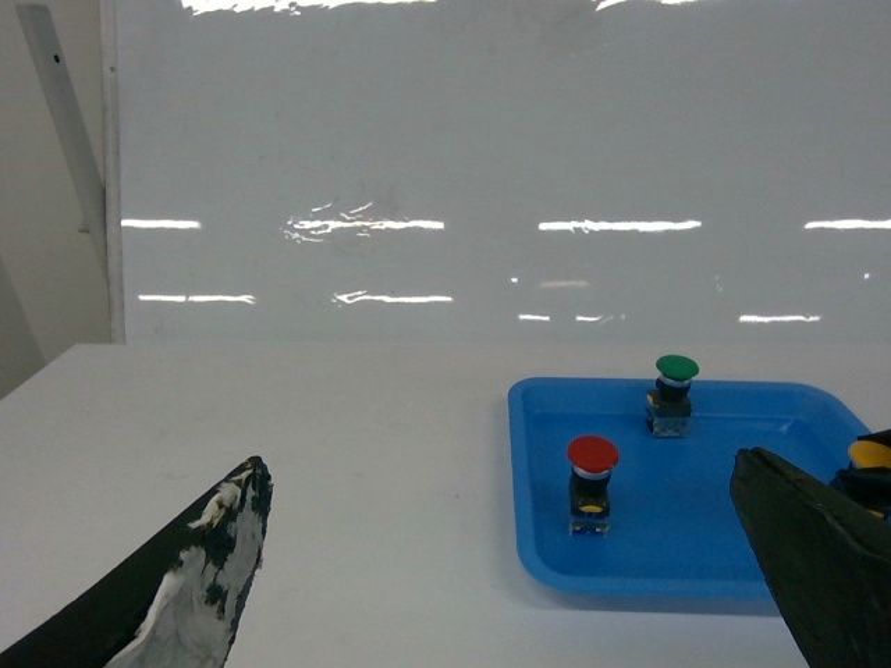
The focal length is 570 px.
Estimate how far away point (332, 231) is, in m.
0.73
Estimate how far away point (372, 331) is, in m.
0.74
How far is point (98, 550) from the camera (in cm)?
44.2
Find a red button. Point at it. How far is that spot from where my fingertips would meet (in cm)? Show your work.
Where the fingertips would meet: at (505, 476), depth ≈ 10.0 cm
Red button: at (592, 454), depth ≈ 41.3 cm
Ahead = object depth - fingertip depth = 41.3 - 10.0 = 31.3 cm
Right of the fingertips ≈ 9.1 cm
Down from the fingertips ≈ 5.5 cm
Distance = √(ahead² + right² + down²) = √(31.3² + 9.1² + 5.5²) = 33.1 cm
